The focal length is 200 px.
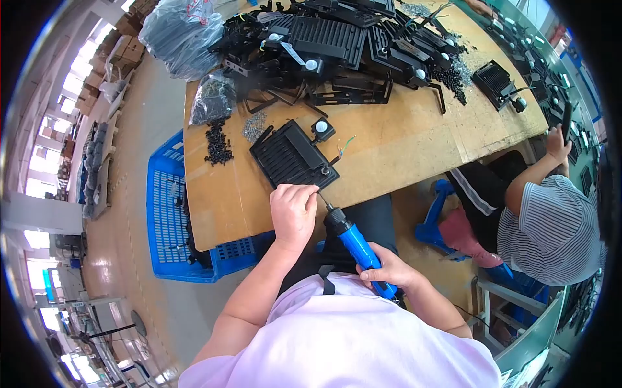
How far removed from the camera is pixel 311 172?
409 millimetres

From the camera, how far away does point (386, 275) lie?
33.0cm

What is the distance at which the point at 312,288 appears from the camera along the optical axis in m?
0.382

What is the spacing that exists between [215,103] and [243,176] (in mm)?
244

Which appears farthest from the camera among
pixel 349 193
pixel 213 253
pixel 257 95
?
pixel 213 253

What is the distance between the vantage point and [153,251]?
643mm

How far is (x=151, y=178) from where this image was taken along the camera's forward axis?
747mm

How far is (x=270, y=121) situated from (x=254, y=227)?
26.6cm

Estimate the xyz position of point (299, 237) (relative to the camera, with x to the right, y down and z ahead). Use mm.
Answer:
(-16, 69, 341)

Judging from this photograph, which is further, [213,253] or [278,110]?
[213,253]

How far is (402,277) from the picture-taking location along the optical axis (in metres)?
0.329

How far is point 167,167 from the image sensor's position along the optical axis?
843mm

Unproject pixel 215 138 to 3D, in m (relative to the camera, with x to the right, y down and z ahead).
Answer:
(-0.266, -0.170, 0.507)

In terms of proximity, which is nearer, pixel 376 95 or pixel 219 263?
pixel 376 95

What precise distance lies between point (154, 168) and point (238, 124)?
2.109ft

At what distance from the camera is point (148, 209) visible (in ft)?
2.277

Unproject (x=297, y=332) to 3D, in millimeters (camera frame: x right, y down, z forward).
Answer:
(-15, 180, 221)

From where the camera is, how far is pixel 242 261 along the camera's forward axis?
704mm

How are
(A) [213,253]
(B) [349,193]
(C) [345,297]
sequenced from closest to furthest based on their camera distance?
(C) [345,297] < (B) [349,193] < (A) [213,253]

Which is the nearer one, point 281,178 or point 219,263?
point 281,178

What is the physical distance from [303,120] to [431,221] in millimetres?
868

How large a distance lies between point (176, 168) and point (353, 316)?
1.073m

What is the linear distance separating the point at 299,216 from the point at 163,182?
87.3cm
